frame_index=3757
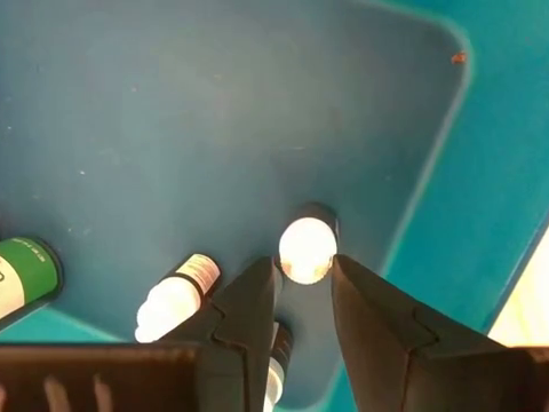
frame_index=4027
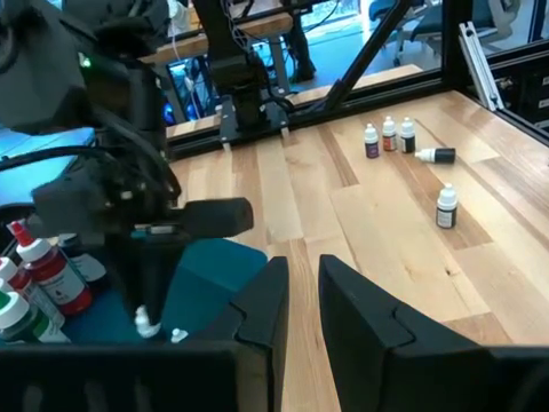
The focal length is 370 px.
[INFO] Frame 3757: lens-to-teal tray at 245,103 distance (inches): 5.5
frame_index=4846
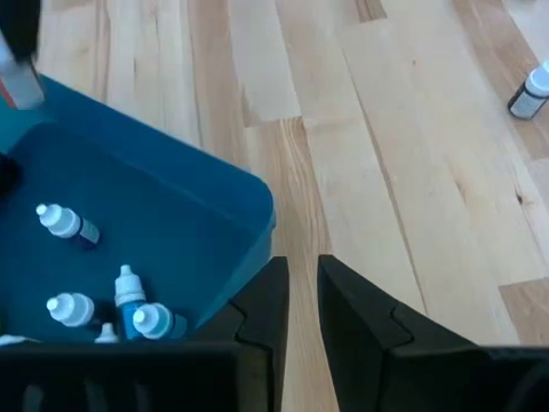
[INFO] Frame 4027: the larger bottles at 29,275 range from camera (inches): 14.3
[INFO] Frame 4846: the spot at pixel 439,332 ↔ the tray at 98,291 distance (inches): 9.1
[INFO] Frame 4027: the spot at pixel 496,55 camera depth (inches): 26.3
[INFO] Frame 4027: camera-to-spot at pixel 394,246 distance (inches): 15.0
